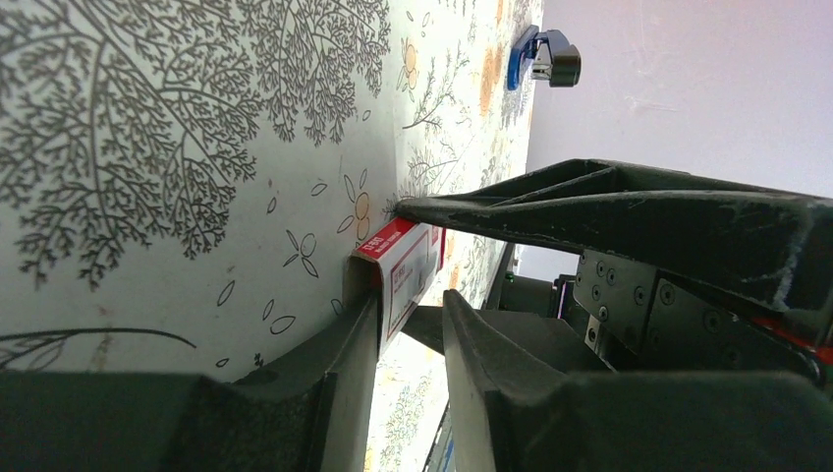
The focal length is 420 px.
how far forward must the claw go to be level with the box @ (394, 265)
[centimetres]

approx. 0.6 centimeters

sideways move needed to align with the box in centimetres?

0.6 centimeters to the left

